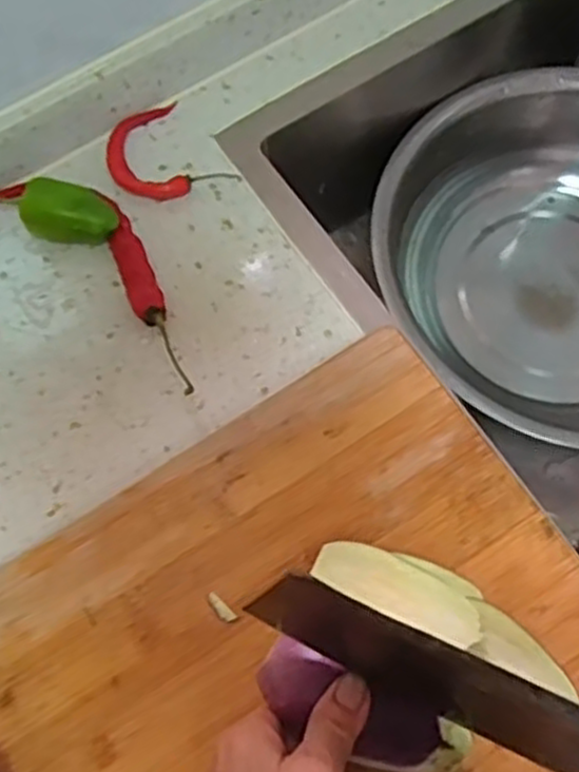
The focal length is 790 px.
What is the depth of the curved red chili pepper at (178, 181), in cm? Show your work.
Endpoints: (107, 143), (240, 179)
Physical size ≈ 9.8 cm
Size in pixels = √((240 - 107)² + (179 - 143)²) = 138 px
Distance = focal length × physical size / size in pixels = 790 × 9.8 / 138 = 56.1 cm
